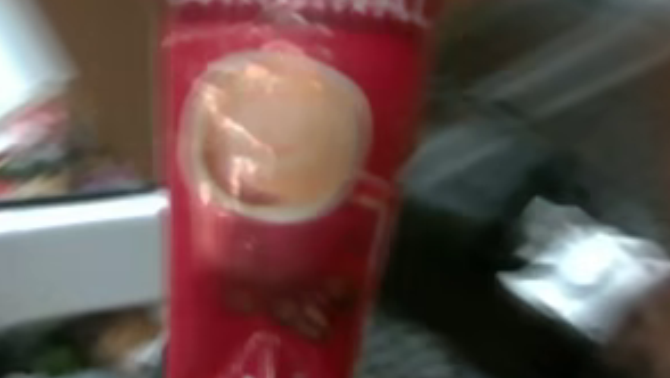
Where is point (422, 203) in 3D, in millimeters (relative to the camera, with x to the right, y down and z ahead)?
(45, 8, 400)

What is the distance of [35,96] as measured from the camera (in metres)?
2.353

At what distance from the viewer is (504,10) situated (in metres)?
0.784

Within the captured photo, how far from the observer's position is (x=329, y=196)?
7.8 centimetres

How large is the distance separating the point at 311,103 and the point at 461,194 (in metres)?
0.337

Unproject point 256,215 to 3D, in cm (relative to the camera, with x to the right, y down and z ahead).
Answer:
(-0.8, 0.3, 7.8)

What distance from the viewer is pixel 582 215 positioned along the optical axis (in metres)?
0.424

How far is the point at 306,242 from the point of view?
0.257 ft

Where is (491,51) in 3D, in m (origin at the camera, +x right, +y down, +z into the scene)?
(0.152, -0.136, 0.782)

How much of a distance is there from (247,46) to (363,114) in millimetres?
13

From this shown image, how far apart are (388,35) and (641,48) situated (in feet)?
2.185

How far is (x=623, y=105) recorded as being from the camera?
0.684 m

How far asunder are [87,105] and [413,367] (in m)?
0.540

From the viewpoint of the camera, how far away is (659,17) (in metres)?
0.680

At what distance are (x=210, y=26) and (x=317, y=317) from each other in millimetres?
32

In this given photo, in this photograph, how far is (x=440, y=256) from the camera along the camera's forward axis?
1.296 ft

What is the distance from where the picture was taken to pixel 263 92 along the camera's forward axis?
75mm
